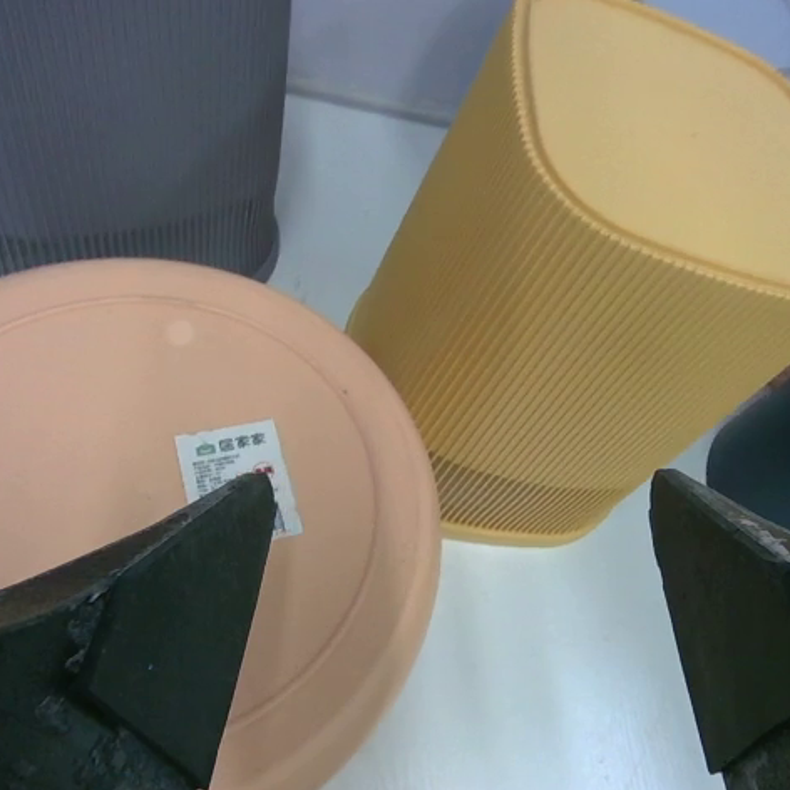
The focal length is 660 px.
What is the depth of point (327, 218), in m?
0.600
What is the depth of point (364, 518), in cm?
22.1
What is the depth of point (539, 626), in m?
0.488
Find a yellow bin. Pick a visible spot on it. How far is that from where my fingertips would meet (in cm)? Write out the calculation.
Where the fingertips would meet: pixel (458, 485), depth: about 14.9 cm
Yellow bin: pixel (631, 235), depth: about 26.4 cm
Forward = object depth - fingertip depth = 26.4 - 14.9 = 11.5 cm
Right of the fingertips: about 6.8 cm
Down from the fingertips: about -8.6 cm
Straight-line distance = sqrt(forward^2 + right^2 + down^2) = sqrt(11.5^2 + 6.8^2 + (-8.6)^2) = 15.9 cm
